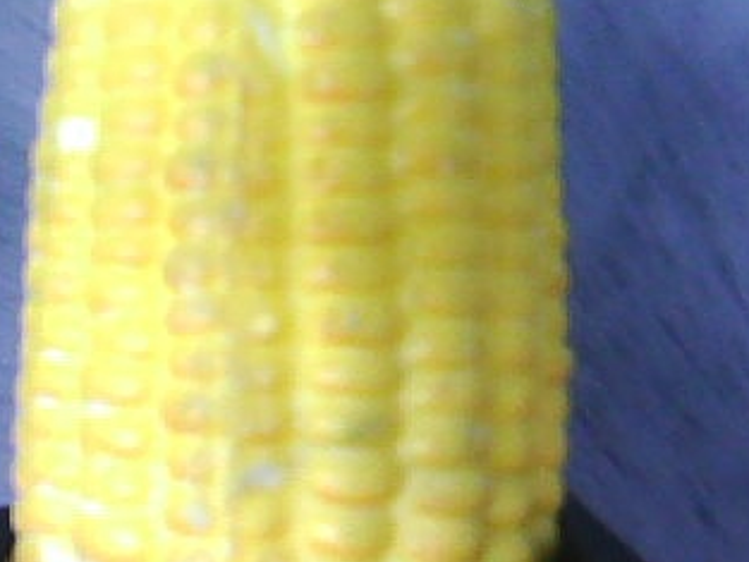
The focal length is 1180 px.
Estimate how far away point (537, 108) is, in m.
0.093
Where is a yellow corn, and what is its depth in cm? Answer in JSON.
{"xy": [293, 388], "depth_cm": 8.2}
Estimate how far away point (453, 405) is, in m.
0.084
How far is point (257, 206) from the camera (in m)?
0.083
